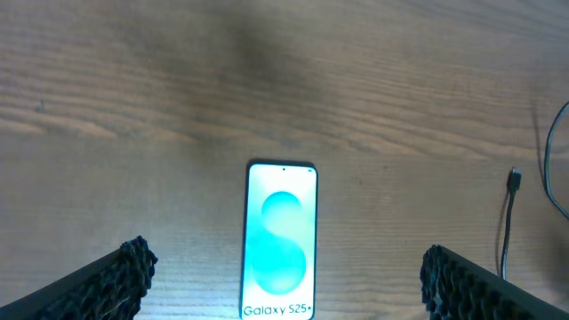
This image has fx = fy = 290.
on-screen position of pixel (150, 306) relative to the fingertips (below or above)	Below.
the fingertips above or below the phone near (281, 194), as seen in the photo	Below.
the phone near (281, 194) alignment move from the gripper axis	Left by 0.2 inches and down by 3.5 inches.
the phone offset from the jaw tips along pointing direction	7.1 inches.
